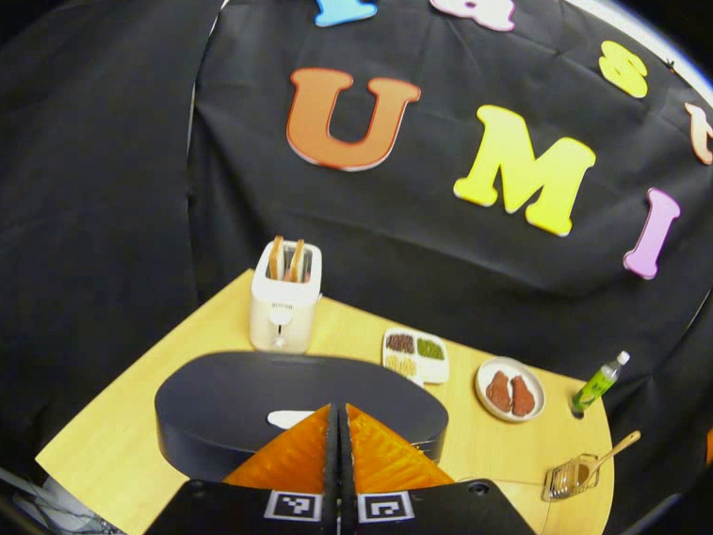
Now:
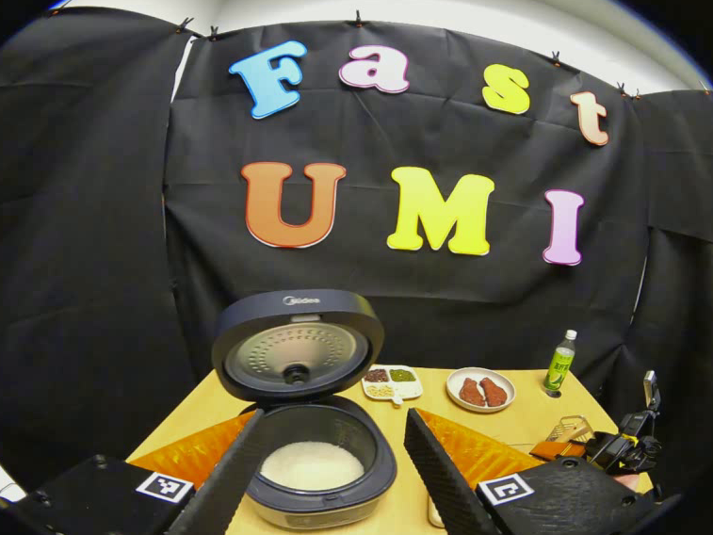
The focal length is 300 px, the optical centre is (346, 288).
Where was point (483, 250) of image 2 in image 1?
[563, 229]
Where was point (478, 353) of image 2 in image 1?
[516, 341]
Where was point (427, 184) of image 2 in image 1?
[518, 133]
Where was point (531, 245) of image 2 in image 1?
[614, 241]
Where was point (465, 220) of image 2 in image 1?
[553, 189]
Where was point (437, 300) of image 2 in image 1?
[492, 271]
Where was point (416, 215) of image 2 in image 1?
[497, 165]
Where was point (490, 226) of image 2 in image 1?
[578, 204]
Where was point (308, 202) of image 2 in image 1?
[366, 119]
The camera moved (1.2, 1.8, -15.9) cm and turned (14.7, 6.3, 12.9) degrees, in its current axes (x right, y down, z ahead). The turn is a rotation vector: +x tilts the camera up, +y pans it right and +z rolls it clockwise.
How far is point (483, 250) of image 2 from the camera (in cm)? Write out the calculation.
Match in image 1: (563, 229)
Lens distortion: too large to triangulate
Estimated depth ≈ 85.0 cm
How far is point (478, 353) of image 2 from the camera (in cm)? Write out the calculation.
Match in image 1: (516, 341)
Lens distortion: too large to triangulate
Estimated depth ≈ 92.5 cm
